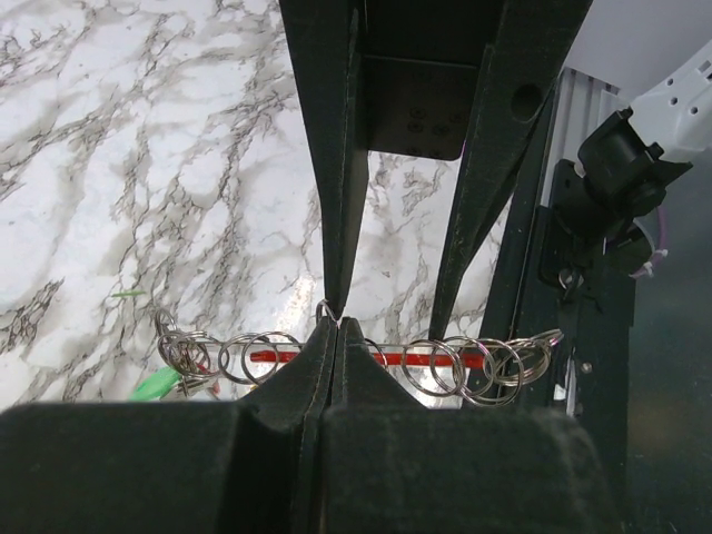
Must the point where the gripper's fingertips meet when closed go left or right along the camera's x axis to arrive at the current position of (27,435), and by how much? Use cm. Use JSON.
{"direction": "left", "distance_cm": 1.9}

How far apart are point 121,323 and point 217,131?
0.803 ft

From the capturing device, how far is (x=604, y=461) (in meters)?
0.40

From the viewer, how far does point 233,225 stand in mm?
447

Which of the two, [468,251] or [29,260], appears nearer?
[468,251]

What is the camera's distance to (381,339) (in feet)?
1.36

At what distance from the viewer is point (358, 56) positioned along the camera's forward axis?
0.13 m

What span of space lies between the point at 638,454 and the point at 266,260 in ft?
1.31

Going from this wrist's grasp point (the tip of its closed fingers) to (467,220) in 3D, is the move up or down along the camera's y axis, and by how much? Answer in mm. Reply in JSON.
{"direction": "up", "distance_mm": 34}

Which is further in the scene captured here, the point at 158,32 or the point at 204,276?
the point at 158,32

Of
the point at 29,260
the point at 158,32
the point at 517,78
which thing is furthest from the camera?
the point at 158,32

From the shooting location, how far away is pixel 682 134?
36.5 centimetres

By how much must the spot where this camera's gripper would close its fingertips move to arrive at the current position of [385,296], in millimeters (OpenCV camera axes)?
(33, 6, 290)

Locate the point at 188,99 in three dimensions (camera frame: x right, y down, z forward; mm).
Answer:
(-204, -207, 518)

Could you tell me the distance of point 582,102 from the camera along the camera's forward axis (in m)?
0.65

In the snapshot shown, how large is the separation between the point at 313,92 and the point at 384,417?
0.12 m

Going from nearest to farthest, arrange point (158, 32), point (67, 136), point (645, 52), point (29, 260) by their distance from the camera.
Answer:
point (29, 260)
point (67, 136)
point (158, 32)
point (645, 52)

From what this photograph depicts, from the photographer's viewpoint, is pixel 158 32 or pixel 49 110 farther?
pixel 158 32

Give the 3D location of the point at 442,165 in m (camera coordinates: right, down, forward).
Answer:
(0.103, -0.133, 0.541)

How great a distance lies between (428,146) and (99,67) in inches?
20.38

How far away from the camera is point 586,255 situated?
0.50 m

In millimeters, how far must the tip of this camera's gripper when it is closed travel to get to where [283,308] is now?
272

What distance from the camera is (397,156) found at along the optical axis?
53.5cm

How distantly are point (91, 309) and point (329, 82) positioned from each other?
1.154ft

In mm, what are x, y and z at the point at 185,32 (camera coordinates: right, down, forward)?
(-231, -319, 574)

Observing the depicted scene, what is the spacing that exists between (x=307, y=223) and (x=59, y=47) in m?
0.38

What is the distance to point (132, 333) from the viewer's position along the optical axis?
1.236 feet
